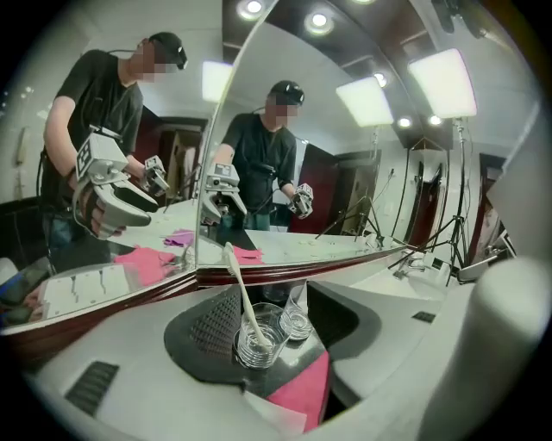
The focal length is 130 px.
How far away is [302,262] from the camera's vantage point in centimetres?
28.1

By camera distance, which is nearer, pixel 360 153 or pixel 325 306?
pixel 325 306

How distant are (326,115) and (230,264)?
1860 mm

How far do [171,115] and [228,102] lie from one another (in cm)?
93.5

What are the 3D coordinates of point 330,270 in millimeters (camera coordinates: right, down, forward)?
(158, 146, 323)

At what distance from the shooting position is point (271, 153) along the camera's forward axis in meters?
0.765

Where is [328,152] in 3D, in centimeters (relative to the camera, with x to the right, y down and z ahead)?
(88.9, -104.1, 186.5)

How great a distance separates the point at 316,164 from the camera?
1824 mm

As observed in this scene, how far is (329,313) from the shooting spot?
0.205 ft

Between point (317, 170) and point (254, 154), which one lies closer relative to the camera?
point (254, 154)

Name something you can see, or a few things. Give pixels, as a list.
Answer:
- cup (259,343)

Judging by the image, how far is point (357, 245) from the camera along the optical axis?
3.421ft

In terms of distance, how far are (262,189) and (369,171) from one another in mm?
1611

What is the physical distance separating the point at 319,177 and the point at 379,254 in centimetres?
163.8

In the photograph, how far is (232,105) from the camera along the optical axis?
1257mm

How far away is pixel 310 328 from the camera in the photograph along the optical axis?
0.224 metres

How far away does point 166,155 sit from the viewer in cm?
146.6

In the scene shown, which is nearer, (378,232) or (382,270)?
(382,270)
